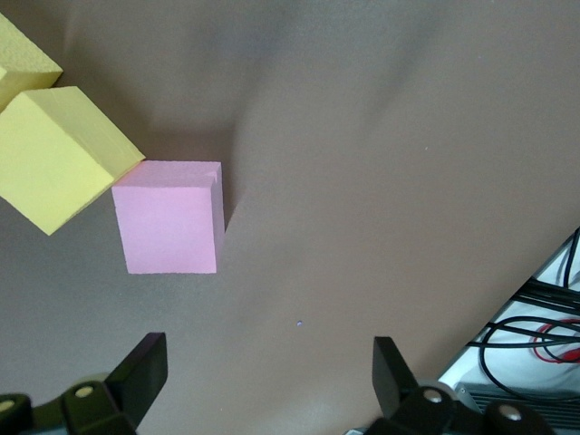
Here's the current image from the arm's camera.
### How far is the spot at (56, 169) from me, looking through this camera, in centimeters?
Its depth is about 20.2 cm.

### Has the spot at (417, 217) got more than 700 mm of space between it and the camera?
Nope

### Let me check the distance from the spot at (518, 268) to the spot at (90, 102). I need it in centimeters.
Looks like 39.1 cm.

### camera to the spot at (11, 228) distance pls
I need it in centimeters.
27.6 cm.

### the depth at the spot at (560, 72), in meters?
0.264 m.

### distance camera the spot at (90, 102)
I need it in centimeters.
Close to 24.0 cm.

